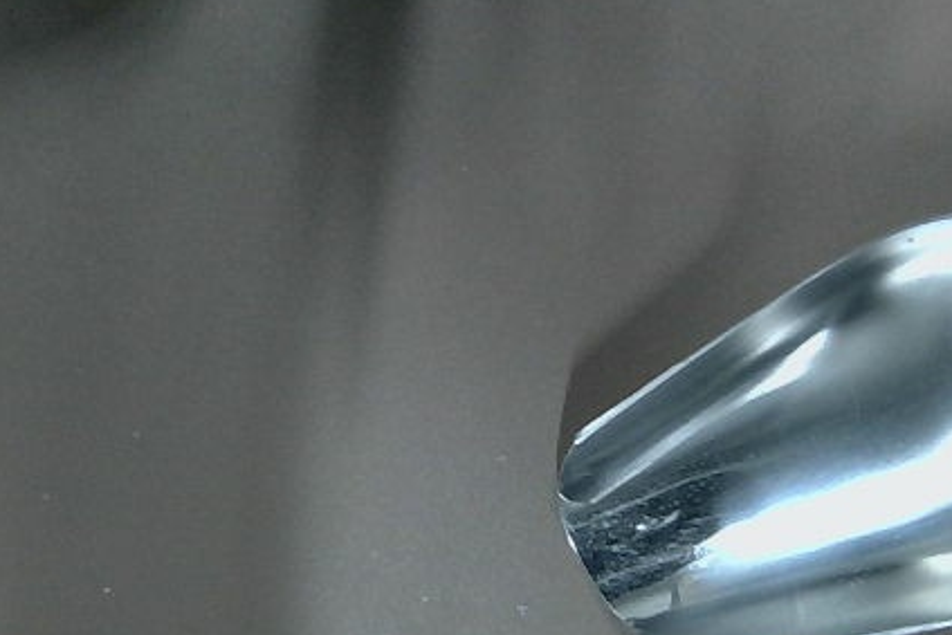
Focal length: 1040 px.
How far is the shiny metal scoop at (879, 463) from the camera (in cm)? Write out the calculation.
Real size ≈ 9.4 cm
Opposite edges: (831, 267), (921, 629)
Apparent size = √((921 - 831)² + (629 - 267)²) = 373 px
Depth = focal length × real size / apparent size = 1040 × 9.4 / 373 = 26.2 cm
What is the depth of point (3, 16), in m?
0.261
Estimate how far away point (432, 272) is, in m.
0.270
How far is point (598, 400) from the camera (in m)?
0.277
